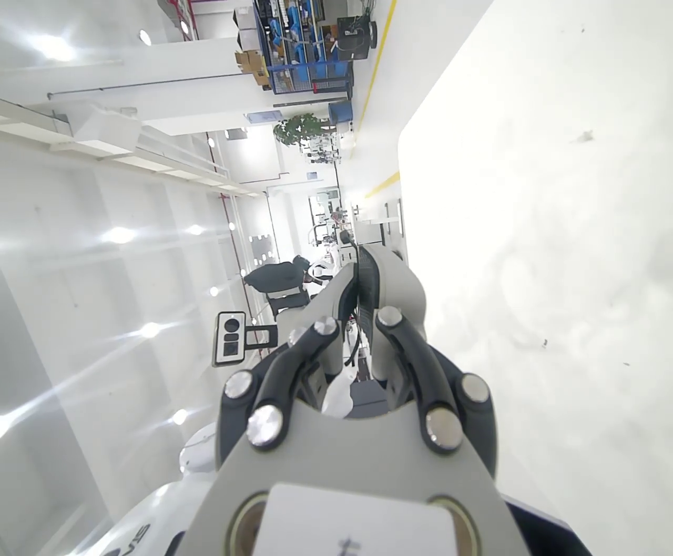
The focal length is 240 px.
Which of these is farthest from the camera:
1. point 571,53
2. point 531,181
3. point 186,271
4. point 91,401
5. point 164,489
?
point 186,271

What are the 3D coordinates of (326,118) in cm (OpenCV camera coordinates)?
(-67.4, -316.4, 523.6)

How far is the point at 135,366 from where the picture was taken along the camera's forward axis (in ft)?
13.895

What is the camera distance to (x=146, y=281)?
4742mm

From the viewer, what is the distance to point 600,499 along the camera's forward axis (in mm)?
216

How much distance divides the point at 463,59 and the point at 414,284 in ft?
1.356

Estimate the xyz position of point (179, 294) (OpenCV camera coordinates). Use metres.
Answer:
(-4.066, 0.793, 5.364)

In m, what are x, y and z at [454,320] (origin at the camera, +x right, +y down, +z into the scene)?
(0.193, 0.120, 0.461)

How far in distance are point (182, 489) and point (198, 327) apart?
6497 millimetres

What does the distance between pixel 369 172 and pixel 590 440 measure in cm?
445.2

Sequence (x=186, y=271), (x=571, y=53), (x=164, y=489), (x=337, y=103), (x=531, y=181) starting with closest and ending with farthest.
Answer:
(x=571, y=53), (x=531, y=181), (x=164, y=489), (x=337, y=103), (x=186, y=271)

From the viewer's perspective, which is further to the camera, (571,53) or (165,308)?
(165,308)

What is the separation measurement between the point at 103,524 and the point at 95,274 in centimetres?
377.2

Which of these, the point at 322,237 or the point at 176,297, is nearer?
the point at 176,297

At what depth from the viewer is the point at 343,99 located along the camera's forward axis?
4.840 m

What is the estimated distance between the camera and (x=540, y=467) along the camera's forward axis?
0.950ft

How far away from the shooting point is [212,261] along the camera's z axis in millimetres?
6527

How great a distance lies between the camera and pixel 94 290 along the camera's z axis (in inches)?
154.80

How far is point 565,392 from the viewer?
241 millimetres

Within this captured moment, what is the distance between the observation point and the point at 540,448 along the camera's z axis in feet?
0.931

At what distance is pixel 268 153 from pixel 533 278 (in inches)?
310.88

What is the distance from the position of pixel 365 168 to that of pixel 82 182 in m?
4.955

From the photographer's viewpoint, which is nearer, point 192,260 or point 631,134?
point 631,134
